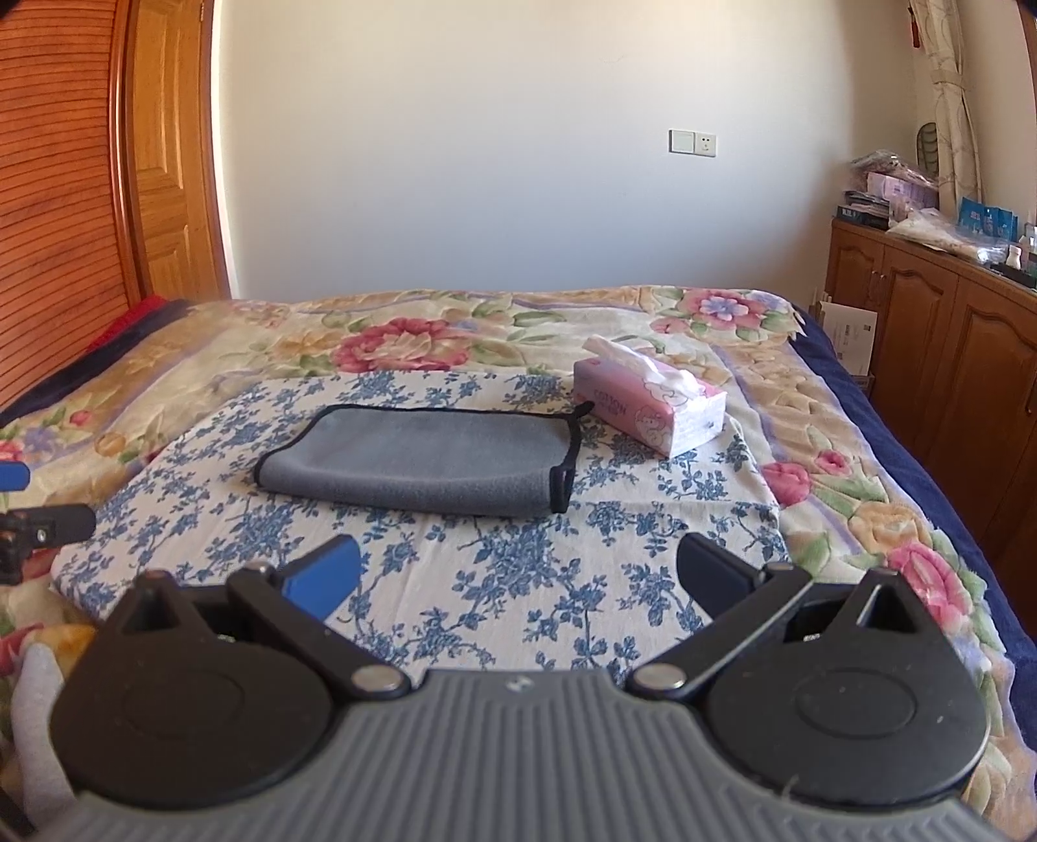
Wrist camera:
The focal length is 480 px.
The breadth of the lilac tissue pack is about eight centimetres.
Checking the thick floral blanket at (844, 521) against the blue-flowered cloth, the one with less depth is the blue-flowered cloth.
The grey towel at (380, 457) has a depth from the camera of forty-four centimetres.
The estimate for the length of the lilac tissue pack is seventeen centimetres.
